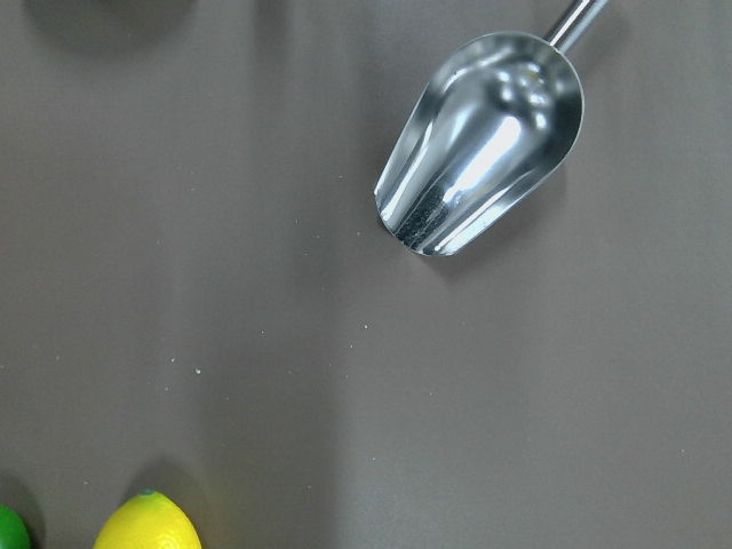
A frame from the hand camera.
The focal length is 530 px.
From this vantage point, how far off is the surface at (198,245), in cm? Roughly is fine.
The surface at (198,245) is at a depth of 37 cm.
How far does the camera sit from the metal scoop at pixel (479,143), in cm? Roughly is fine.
In camera coordinates, the metal scoop at pixel (479,143) has a depth of 34 cm.
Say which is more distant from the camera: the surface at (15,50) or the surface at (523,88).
In this photo, of the surface at (15,50) and the surface at (523,88), the more distant one is the surface at (15,50).
